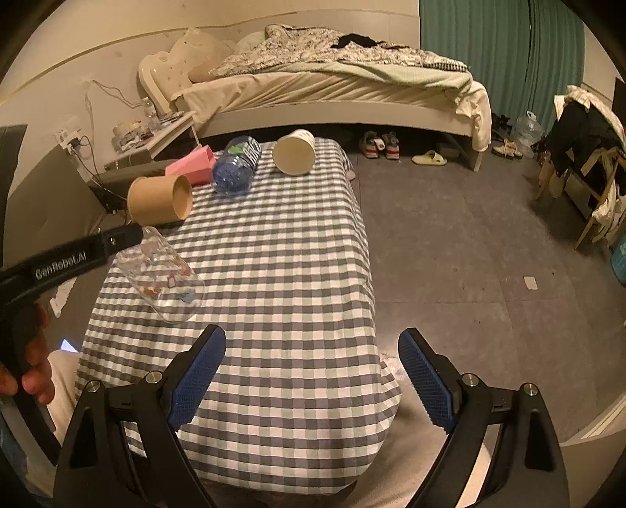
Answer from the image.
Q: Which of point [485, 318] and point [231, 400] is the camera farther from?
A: Point [485, 318]
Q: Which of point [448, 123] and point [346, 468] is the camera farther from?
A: Point [448, 123]
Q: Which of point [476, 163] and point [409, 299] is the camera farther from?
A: Point [476, 163]
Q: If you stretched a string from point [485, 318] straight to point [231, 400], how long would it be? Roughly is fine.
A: 0.88 m
